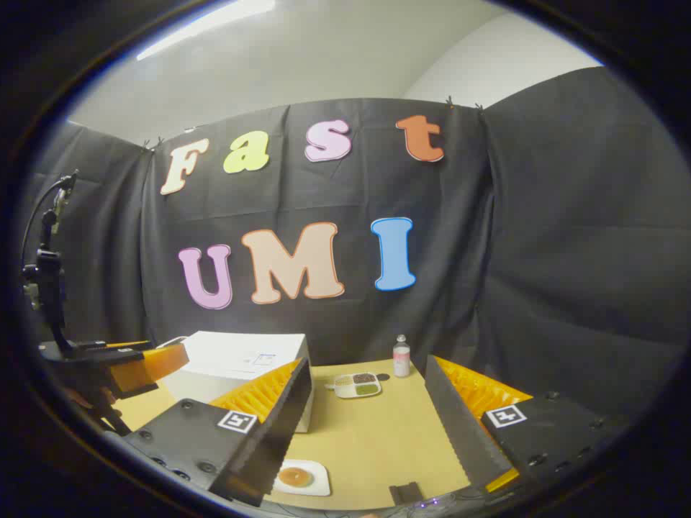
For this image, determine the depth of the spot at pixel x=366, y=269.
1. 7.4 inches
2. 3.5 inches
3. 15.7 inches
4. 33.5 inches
4
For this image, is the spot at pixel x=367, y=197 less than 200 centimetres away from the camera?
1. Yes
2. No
1
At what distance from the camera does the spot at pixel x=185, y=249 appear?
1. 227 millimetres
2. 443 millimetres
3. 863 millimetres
3
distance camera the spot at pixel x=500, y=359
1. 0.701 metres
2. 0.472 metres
1
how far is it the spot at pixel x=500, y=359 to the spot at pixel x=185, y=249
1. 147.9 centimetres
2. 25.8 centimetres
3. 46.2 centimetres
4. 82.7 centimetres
1
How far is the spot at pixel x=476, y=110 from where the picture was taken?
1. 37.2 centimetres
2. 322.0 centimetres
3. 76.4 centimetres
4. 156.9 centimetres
3
